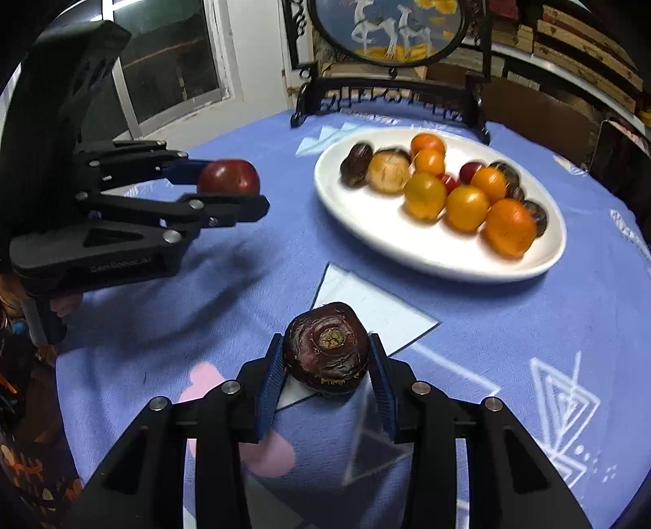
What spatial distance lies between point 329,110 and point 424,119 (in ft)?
0.67

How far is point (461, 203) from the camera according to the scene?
0.17 m

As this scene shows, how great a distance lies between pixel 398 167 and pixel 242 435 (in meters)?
0.22

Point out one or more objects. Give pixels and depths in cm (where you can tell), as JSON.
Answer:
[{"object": "window", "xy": [162, 61]}, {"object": "dark brown wrinkled fruit", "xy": [325, 348], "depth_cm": 10.6}, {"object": "plum", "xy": [228, 176], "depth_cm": 12.6}, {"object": "plate", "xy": [366, 219]}]

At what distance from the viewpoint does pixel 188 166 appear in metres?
0.13

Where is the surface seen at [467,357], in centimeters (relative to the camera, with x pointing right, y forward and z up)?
(8.6, 13.0, -4.9)

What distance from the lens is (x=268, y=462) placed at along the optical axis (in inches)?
4.02

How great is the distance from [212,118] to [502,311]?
1418 mm

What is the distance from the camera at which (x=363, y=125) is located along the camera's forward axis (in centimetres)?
39.3

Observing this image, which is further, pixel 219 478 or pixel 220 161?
pixel 220 161

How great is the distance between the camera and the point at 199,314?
165 millimetres

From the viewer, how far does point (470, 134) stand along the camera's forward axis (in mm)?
384

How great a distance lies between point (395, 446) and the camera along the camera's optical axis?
0.10 m

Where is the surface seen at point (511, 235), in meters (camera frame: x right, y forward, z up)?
(0.137, 0.148, 0.031)

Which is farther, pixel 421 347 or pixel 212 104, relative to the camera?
pixel 212 104

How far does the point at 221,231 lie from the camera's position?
22.5 centimetres

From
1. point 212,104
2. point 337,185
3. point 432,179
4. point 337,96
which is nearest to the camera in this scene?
point 432,179

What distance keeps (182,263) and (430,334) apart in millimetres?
209
